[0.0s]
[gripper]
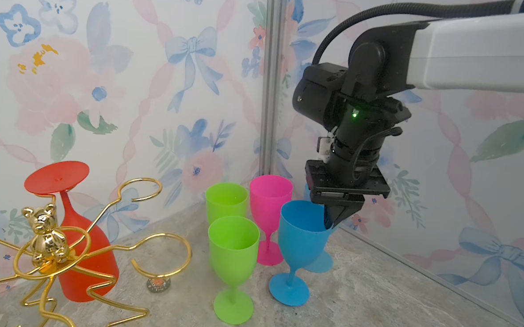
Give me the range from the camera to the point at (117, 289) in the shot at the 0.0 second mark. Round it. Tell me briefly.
Its depth is about 54 cm.

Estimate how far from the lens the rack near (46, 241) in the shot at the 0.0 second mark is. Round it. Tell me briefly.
Roughly 22 cm.

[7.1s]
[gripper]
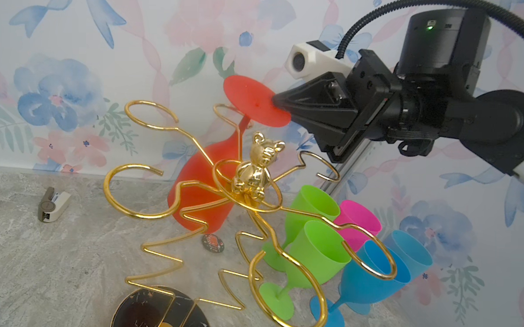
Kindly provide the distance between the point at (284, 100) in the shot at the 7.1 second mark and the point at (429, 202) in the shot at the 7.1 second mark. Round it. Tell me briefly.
Straight line: 65 cm.

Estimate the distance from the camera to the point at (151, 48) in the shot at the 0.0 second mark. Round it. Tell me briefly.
Looks like 63 cm.

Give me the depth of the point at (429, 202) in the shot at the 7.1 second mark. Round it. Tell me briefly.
Estimated at 84 cm.

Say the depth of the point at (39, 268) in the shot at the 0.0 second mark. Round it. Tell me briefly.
Approximately 22 cm.

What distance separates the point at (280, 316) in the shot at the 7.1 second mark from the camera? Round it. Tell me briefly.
About 55 cm.

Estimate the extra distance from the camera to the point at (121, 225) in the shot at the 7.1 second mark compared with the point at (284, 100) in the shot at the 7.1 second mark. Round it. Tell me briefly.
By about 18 cm.

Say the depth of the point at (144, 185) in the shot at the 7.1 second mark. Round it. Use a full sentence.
The point at (144, 185) in the shot at the 7.1 second mark sits about 63 cm away.

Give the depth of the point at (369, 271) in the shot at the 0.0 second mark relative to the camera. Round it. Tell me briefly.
About 66 cm from the camera.

